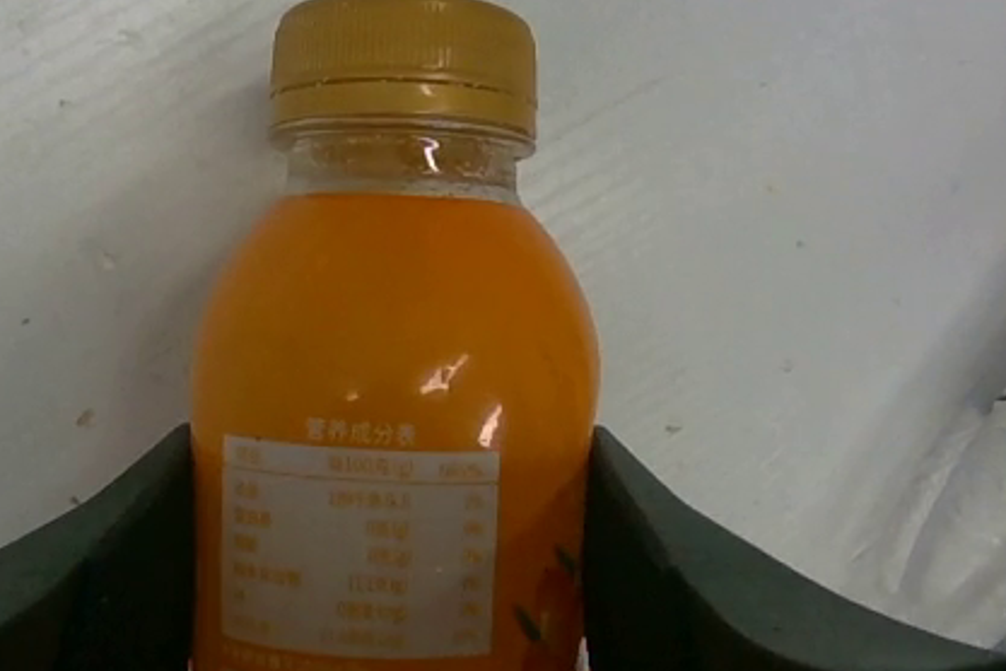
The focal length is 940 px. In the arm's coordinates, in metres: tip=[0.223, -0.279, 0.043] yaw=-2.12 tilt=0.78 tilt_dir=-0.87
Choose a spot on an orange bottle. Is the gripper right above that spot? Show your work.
Orange bottle: pixel (389, 476)
Spot straight below the gripper: (388, 493)
Error right in the image ≈ -0.009 m
Error up in the image ≈ 0.012 m
Image right, in the arm's axes = (cos(yaw), sin(yaw)) = (cos(-2.12), sin(-2.12)) = (-0.522, -0.853)
Image up, in the arm's axes = (-sin(yaw), cos(yaw)) = (0.853, -0.522)
Move = error right × image right + error up × image up = -0.009 × (-0.522, -0.853) + 0.012 × (0.853, -0.522) = (0.015, 0.001) m
Goal = tip + move = (0.223, -0.279) + (0.015, 0.001) = (0.238, -0.278) m
Distance to move = √(0.015² + 0.001²) = 0.015 m
Lined up (within 0.02 m)? 0.015 < 0.02, so yes
